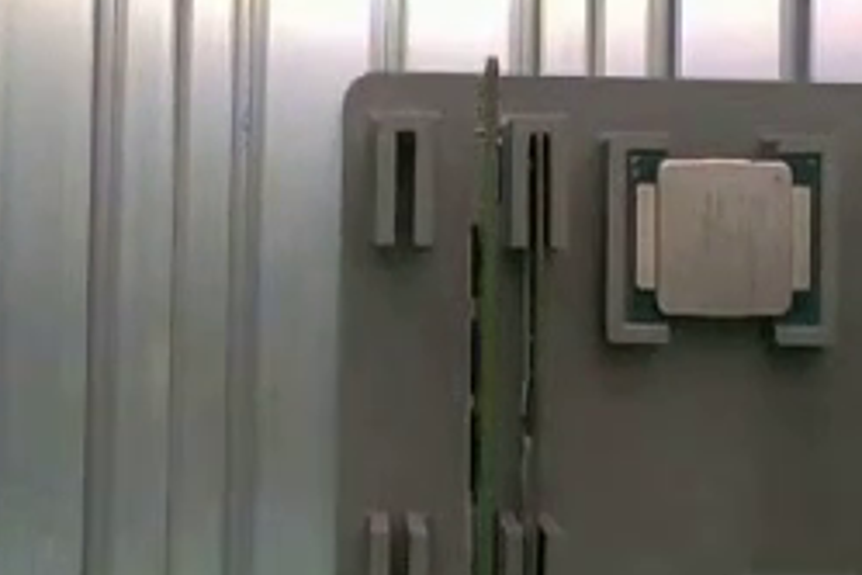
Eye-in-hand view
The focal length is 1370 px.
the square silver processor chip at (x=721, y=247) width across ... 4.7 centimetres
